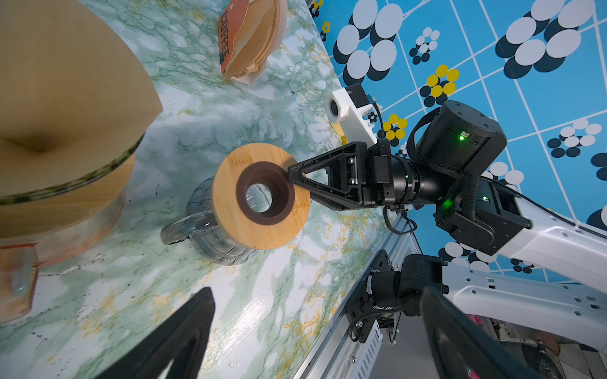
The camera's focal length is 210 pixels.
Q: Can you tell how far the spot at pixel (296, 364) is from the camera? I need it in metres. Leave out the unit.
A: 0.296
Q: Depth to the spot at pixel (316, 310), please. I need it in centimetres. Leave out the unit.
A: 34.7
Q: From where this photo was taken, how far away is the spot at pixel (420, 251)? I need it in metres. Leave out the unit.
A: 0.704
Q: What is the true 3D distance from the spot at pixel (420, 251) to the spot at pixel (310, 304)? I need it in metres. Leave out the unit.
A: 0.508
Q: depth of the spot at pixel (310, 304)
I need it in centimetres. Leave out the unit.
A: 34.2
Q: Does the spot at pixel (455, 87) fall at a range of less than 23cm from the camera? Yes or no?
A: No
